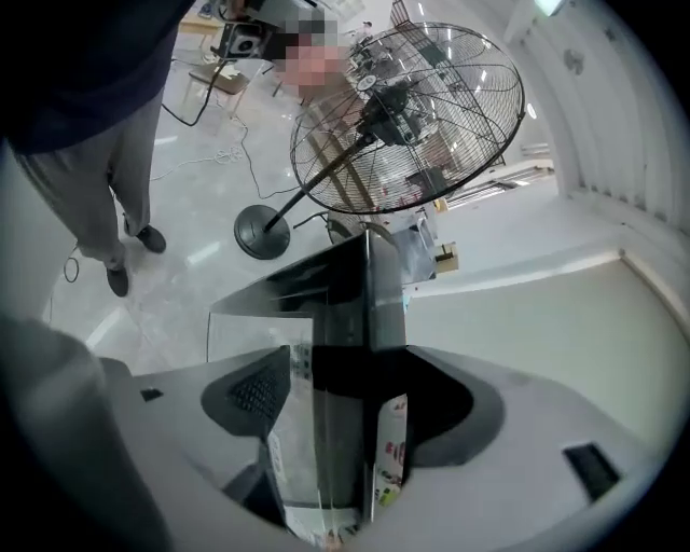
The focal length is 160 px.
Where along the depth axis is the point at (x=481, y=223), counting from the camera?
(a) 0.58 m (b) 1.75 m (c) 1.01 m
(b) 1.75 m
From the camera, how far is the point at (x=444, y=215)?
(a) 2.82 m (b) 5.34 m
(a) 2.82 m
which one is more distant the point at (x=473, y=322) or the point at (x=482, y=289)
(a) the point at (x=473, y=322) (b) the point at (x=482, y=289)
(b) the point at (x=482, y=289)
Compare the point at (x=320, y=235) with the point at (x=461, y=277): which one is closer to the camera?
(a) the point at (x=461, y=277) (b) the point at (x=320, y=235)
(a) the point at (x=461, y=277)
